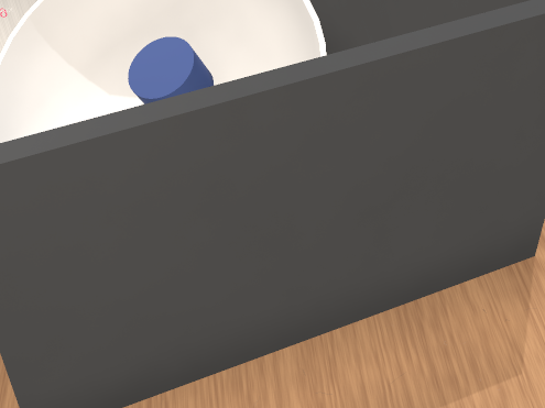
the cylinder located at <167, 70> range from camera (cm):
49
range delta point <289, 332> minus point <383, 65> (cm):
9
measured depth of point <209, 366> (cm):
46
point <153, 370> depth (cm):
45
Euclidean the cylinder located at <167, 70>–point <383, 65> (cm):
15
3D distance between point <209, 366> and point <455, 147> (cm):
17
